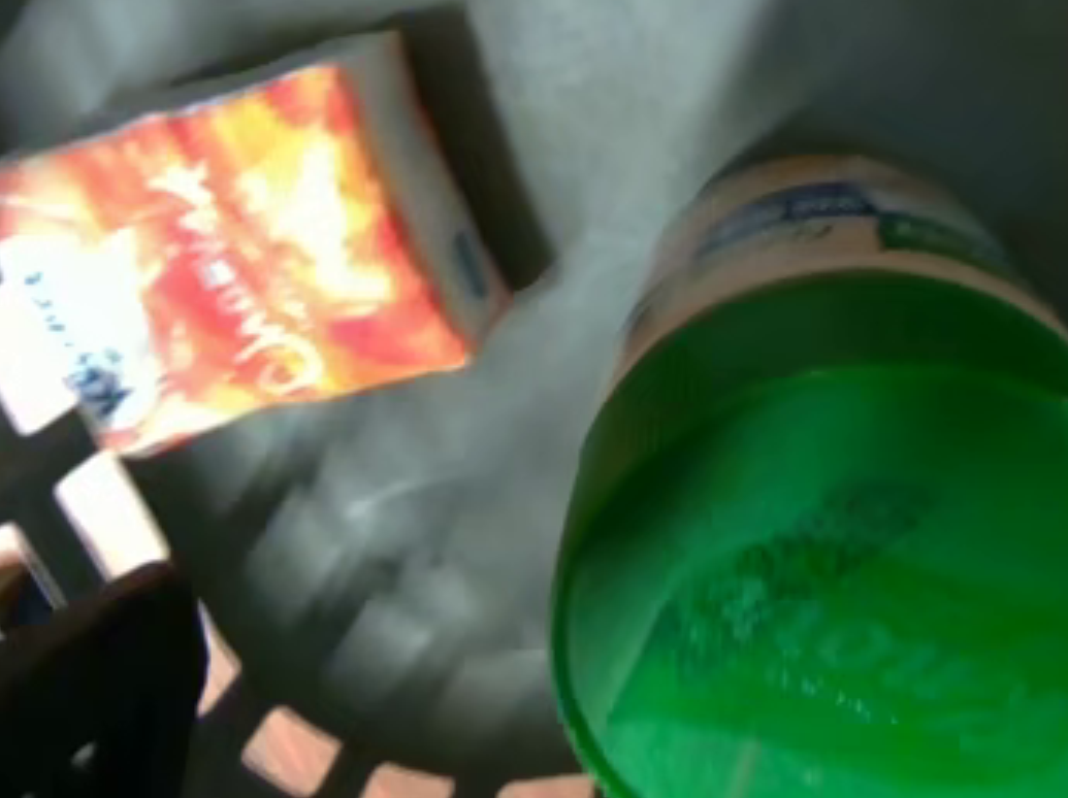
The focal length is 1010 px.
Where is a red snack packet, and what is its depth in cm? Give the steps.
Position in the image: (239, 248)
Edge pixels: (51, 340), (444, 173)
Span in pixels = sqrt((444 - 51)^2 + (340 - 173)^2) = 427 px
True span ≈ 6.9 cm
Depth = focal length * true span / span in pixels = 1010 * 6.9 / 427 = 16.3 cm
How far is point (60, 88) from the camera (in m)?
0.178
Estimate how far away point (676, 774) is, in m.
0.100
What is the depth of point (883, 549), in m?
0.091
